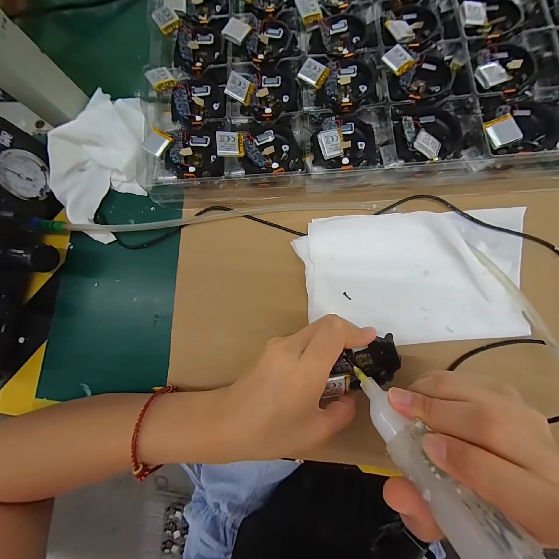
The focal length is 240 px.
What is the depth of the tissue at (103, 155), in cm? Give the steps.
Edges: (93, 95), (93, 222)
Physical size ≈ 13.1 cm
Size in the image = 222 - 95 = 127 px
Distance from the camera = focal length * physical size / size in the image = 240 * 13.1 / 127 = 24.8 cm
